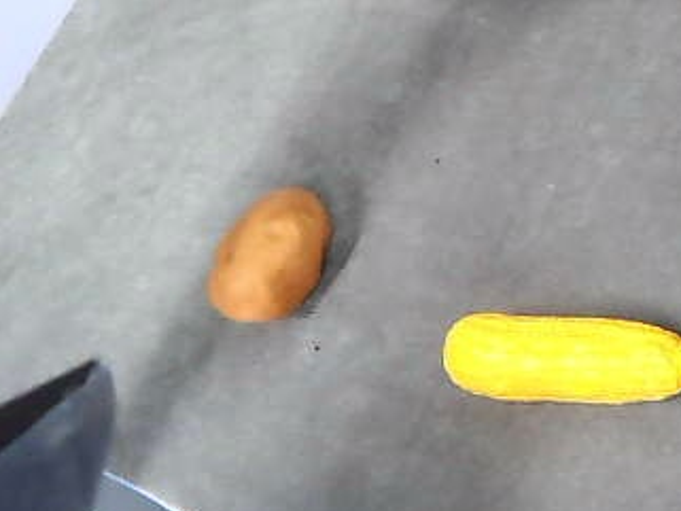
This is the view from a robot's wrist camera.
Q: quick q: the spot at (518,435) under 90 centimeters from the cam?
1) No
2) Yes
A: 2) Yes
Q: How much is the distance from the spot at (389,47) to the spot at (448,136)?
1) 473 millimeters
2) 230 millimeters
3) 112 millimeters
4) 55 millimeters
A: 3) 112 millimeters
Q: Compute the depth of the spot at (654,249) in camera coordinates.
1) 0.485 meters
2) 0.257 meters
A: 1) 0.485 meters
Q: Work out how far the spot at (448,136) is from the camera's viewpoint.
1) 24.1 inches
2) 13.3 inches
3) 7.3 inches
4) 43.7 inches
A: 1) 24.1 inches
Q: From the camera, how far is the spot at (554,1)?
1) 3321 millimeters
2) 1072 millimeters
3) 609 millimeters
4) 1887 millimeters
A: 3) 609 millimeters
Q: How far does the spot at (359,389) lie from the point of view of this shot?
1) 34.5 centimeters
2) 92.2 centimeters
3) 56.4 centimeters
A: 3) 56.4 centimeters
